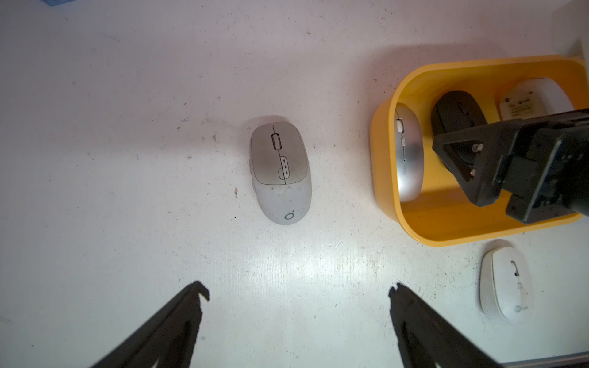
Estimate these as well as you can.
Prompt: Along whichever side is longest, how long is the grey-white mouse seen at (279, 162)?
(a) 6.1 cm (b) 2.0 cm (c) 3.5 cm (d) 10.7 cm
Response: (d) 10.7 cm

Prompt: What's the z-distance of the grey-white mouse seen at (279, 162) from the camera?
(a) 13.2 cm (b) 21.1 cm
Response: (b) 21.1 cm

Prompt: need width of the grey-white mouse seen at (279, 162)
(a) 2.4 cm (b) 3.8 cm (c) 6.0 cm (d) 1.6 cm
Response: (c) 6.0 cm

